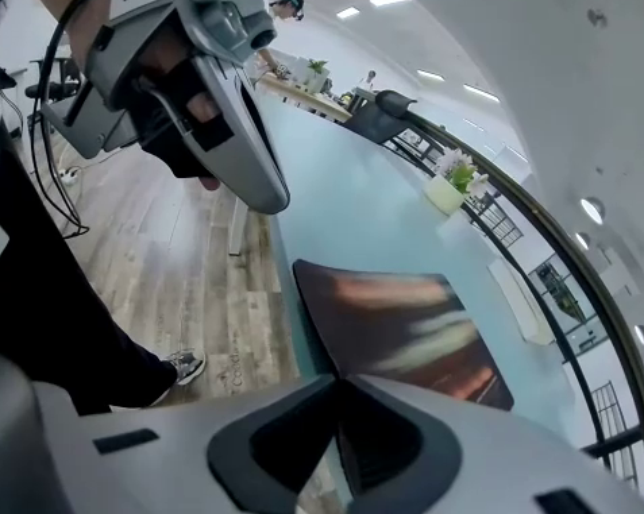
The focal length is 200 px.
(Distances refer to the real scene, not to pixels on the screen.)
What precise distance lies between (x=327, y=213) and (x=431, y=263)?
0.164m

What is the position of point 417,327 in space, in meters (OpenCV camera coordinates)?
(0.086, 0.063, 0.163)

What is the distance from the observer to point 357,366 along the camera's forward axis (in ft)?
0.380

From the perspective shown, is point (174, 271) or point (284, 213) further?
point (174, 271)

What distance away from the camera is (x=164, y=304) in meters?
0.718

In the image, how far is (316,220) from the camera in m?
0.208

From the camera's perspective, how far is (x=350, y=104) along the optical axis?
5.886 ft

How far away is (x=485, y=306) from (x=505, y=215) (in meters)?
5.769

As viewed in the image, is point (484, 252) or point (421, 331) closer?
point (421, 331)

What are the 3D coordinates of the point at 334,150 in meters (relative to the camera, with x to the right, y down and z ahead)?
(0.024, -0.234, 0.421)

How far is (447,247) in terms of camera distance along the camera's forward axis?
34.7 centimetres

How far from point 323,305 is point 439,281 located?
0.183m

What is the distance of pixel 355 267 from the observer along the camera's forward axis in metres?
0.184

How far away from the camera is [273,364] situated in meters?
0.751

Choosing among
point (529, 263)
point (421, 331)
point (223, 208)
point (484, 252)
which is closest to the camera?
point (421, 331)

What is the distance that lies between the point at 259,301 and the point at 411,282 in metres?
0.846

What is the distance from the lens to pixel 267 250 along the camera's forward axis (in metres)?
1.184

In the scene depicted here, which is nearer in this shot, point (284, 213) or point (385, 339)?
point (385, 339)

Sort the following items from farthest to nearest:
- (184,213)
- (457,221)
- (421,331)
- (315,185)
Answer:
(184,213) → (457,221) → (315,185) → (421,331)

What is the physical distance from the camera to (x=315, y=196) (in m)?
0.242

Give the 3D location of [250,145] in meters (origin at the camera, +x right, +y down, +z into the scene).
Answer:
(-0.038, -0.059, 0.098)

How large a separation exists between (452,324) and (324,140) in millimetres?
453

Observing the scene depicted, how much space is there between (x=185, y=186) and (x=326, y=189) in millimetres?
1404
